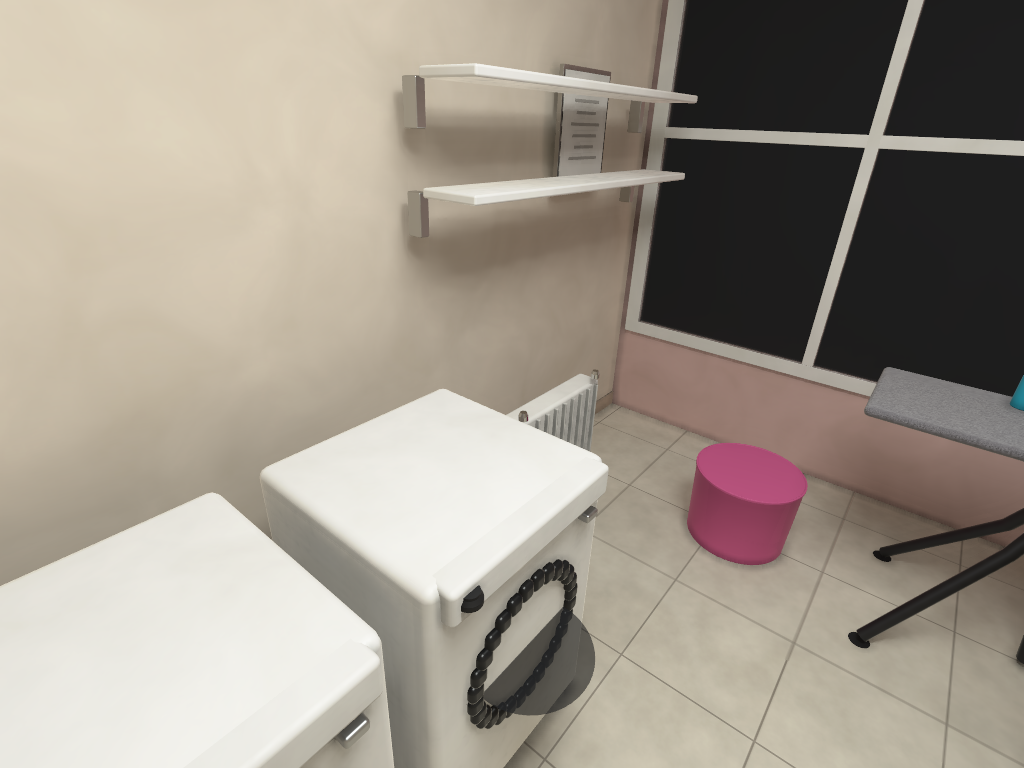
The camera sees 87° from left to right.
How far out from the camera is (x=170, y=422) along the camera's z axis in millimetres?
1415

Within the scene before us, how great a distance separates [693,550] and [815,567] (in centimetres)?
50.0

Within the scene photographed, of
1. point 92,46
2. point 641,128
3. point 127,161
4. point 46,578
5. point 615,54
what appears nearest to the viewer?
point 46,578

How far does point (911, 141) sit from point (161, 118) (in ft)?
8.58

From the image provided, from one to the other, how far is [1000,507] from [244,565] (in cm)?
302.0

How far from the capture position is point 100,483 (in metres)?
1.33

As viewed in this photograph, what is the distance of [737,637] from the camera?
1957 mm

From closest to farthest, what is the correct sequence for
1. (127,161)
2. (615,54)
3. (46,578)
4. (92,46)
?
(46,578) < (92,46) < (127,161) < (615,54)

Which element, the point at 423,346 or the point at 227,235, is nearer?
the point at 227,235

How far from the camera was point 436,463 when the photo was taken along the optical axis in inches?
52.20

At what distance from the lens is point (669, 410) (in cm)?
331.1

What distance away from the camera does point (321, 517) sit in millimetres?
1146

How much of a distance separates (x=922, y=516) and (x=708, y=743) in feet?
5.81

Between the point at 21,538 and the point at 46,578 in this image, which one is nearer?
the point at 46,578

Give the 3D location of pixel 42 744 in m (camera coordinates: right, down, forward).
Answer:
(-0.620, 0.476, 0.714)

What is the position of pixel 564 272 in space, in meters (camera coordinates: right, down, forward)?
(0.259, -0.549, 2.664)

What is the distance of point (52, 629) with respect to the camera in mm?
870

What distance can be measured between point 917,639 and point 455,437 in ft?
6.21

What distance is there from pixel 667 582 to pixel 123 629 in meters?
1.86

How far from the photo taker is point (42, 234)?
1105 millimetres

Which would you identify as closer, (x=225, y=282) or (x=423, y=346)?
(x=225, y=282)

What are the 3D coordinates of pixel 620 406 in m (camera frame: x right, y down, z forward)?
(0.708, 0.147, 3.531)

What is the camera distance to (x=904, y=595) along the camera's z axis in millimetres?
2163
